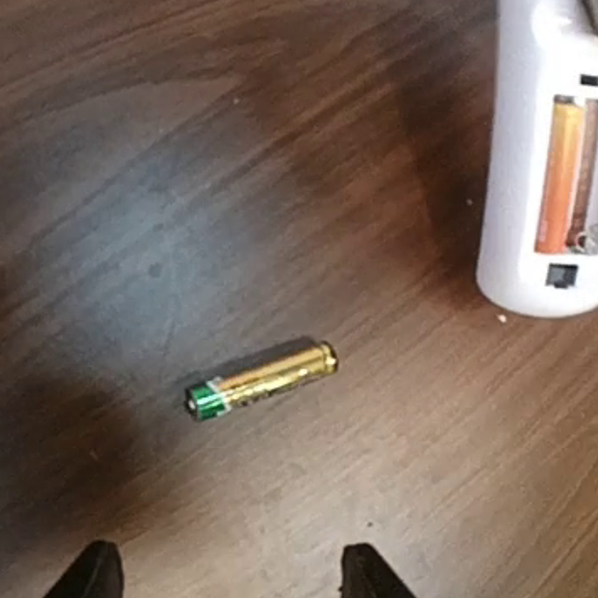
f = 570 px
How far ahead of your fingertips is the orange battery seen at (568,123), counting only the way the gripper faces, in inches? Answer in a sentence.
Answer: The forward distance from the fingertips along the approach axis to the orange battery seen at (568,123) is 2.8 inches.
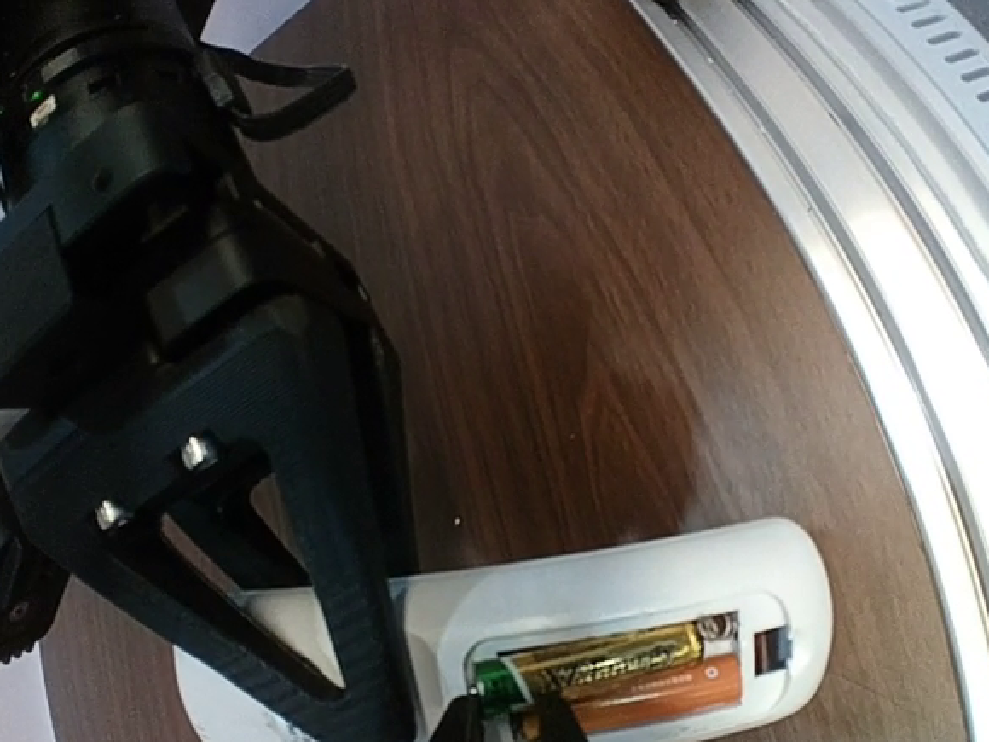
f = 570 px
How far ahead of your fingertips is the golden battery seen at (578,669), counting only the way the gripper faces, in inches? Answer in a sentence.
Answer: The forward distance from the fingertips along the approach axis to the golden battery seen at (578,669) is 0.3 inches.
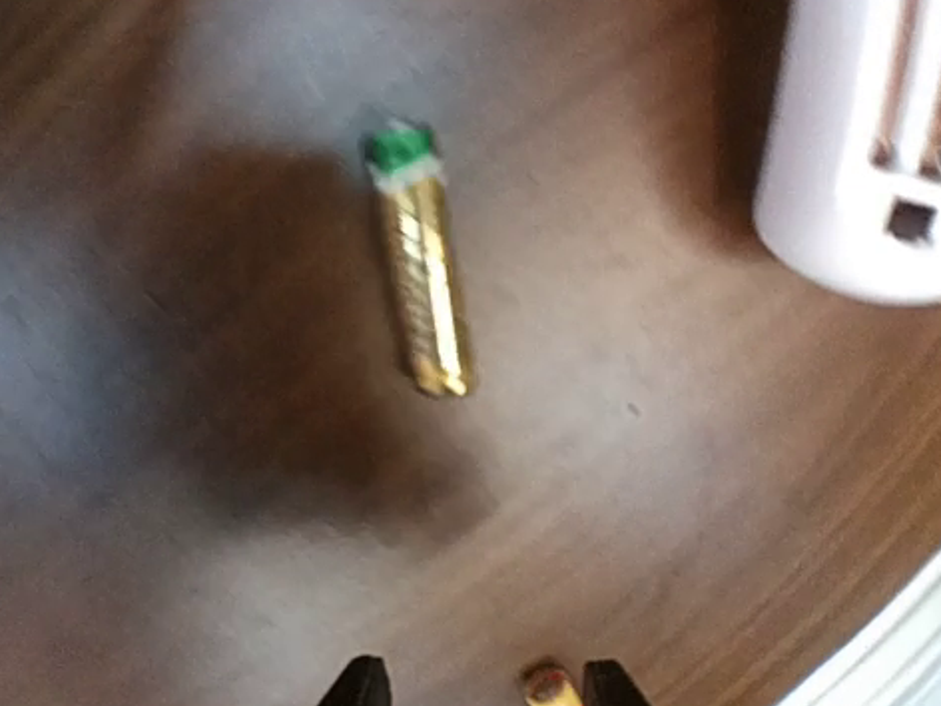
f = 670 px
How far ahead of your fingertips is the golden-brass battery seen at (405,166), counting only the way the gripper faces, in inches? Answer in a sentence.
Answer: The forward distance from the fingertips along the approach axis to the golden-brass battery seen at (405,166) is 1.4 inches.
